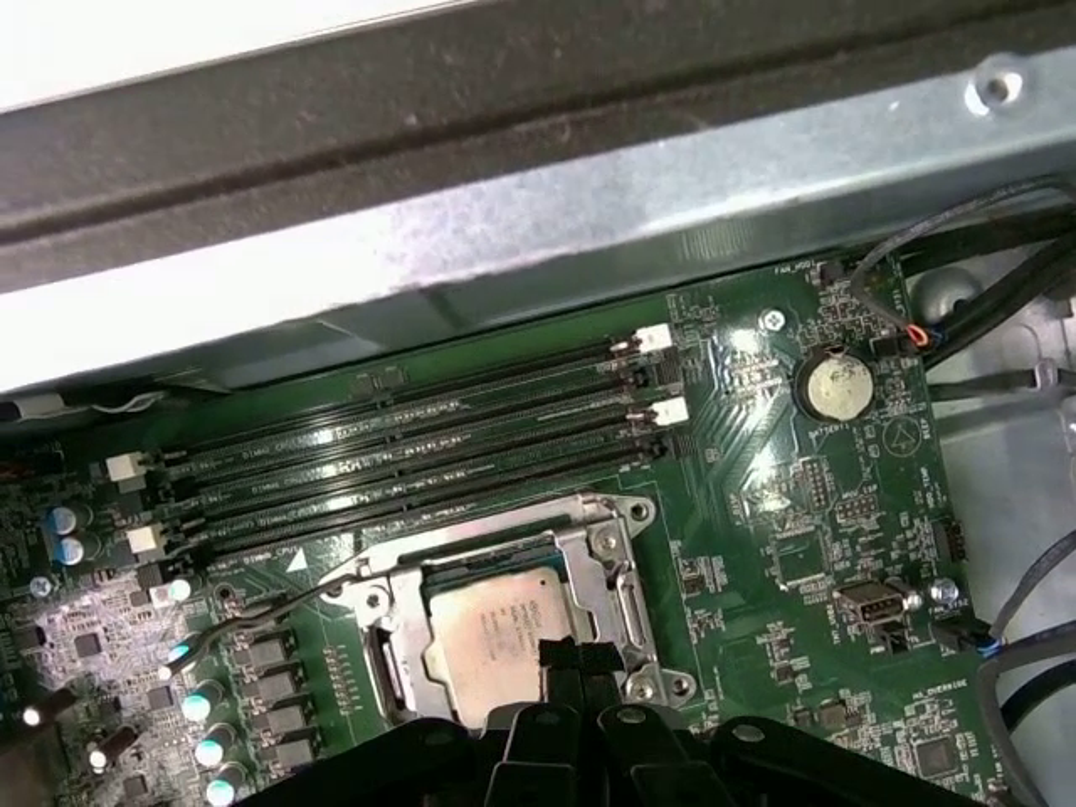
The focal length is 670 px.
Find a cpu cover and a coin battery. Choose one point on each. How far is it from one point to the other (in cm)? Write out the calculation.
Cpu cover: pixel (609, 570), depth: about 19.8 cm
Coin battery: pixel (831, 385), depth: about 19.7 cm
Difference in the image plane: about 8.6 cm
Depth difference = 19.8 - 19.7 = 0.1 cm
Distance = sqrt(difference in the image plane^2 + depth difference^2) = sqrt(8.6^2 + 0.1^2) = 8.6 cm
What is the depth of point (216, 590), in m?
0.20
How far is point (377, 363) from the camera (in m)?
0.20
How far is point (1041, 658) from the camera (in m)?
0.17
